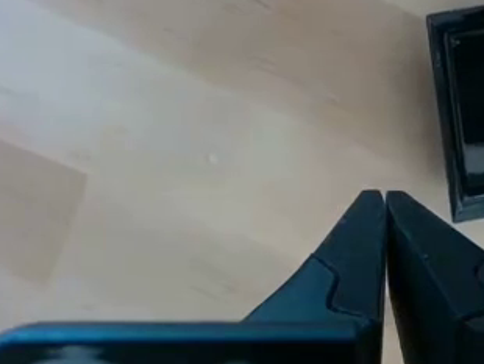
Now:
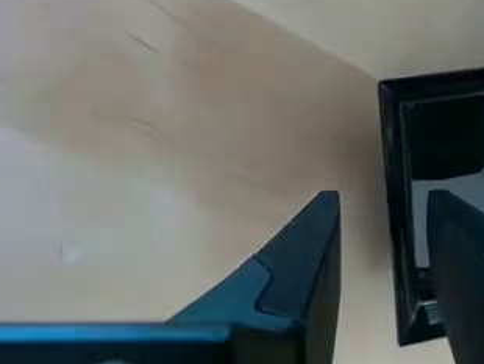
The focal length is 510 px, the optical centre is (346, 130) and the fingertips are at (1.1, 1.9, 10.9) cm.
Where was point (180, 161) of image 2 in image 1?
[286, 89]
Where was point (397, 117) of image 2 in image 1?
[442, 46]
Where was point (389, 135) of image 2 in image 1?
[437, 60]
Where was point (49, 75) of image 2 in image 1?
[201, 29]
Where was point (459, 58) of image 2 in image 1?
out of view
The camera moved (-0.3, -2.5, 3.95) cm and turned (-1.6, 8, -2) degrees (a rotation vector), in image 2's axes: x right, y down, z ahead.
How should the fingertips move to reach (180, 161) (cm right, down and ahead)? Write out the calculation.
Match in image 1: (286, 89)
Lens distortion: small
Without the rotation = (286, 89) rotated by (1.6, -8, 2) degrees = (214, 70)
Disparity in y = 70 - 161 = -91 px
Pixels from centre = 70 - 130 = -60 px
Depth = (focal length · move down - pixels from centre · move ahead) / disparity = (510 · (-2.5) - (-60) · 3.95) / (-91) = (-1275 - (-237)) / (-91) = -1038 / (-91) = 11.4 cm
Right of the camera = (x - centre x) · depth / focal length = (180 - 346) · 11.4 / 510 = -3.7 cm
Down from the camera = (y - centre y) · depth / focal length = (161 - 130) · 11.4 / 510 = 0.7 cm
From the fingertips = (right, down, depth) - fingertips = (-3.7, 0.7, 11.4) - (1.1, 1.9, 10.9) = (-4.8, -1.2, 0.5) cm
If I closed now, would that point be between the fingertips? maybe
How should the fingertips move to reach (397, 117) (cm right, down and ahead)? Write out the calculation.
Match in image 1: (442, 46)
Lens distortion: small
Without the rotation = (442, 46) rotated by (1.6, -8, 2) degrees = (373, 35)
Disparity in y = 35 - 117 = -82 px
Pixels from centre = 35 - 130 = -95 px
Depth = (focal length · move down - pixels from centre · move ahead) / disparity = (510 · (-2.5) - (-95) · 3.95) / (-82) = (-1275 - (-375.25)) / (-82) = -899.75 / (-82) = 11.0 cm
Right of the camera = (x - centre x) · depth / focal length = (397 - 346) · 11.0 / 510 = 1.1 cm
Down from the camera = (y - centre y) · depth / focal length = (117 - 130) · 11.0 / 510 = -0.3 cm
From the fingertips = (right, down, depth) - fingertips = (1.1, -0.3, 11.0) - (1.1, 1.9, 10.9) = (0.0, -2.2, 0.1) cm
If I closed now, would that point be between the fingertips? no
